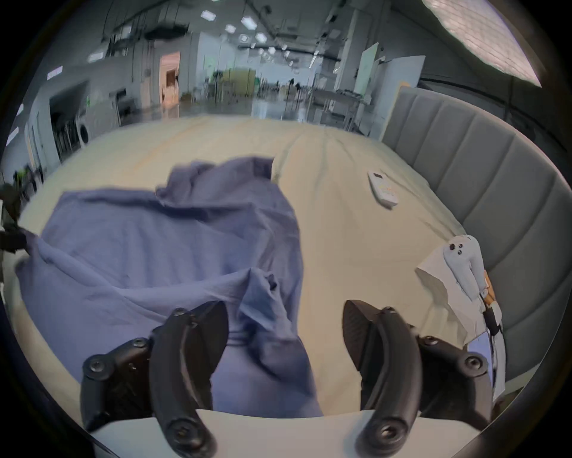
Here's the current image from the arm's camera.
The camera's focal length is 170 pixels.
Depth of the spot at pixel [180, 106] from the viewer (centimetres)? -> 386.9 cm
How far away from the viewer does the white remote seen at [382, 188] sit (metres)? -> 0.338 m
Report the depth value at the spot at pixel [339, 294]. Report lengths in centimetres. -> 17.1 cm
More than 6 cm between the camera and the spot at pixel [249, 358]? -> yes
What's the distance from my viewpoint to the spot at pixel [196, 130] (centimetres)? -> 47.9 cm
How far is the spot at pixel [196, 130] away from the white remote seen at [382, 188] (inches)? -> 24.1 in
